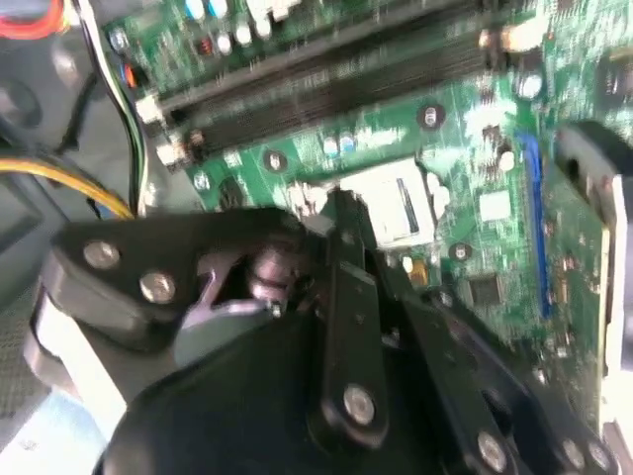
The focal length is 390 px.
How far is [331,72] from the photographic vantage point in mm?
163

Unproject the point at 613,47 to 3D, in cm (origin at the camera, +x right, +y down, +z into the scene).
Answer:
(10.8, -6.8, 14.1)

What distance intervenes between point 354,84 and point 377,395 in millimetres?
131

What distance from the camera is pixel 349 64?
160 mm

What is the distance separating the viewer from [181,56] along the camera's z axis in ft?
0.562

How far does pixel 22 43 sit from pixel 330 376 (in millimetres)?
224

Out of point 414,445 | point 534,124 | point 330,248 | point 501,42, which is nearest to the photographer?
point 414,445

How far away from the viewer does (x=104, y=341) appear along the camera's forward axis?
2.81 inches

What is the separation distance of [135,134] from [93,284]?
14.5 cm

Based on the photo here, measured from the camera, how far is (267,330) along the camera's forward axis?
0.257 ft

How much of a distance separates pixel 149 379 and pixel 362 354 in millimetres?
39

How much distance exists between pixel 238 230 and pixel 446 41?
0.111 m

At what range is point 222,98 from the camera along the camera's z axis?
0.173m

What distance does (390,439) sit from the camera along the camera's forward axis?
0.219 ft

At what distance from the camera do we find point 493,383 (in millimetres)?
98

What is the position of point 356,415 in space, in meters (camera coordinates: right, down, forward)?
(0.006, 0.028, 0.062)

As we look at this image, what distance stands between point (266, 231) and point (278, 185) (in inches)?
3.89

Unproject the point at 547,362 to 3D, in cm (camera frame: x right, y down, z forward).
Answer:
(13.7, 7.5, 22.8)

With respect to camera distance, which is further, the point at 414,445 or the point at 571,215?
the point at 571,215

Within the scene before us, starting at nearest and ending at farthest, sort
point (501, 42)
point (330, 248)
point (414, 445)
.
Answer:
1. point (414, 445)
2. point (330, 248)
3. point (501, 42)

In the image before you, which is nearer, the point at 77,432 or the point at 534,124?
the point at 77,432

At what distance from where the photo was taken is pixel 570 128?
0.430 feet

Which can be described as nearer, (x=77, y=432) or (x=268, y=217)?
(x=268, y=217)
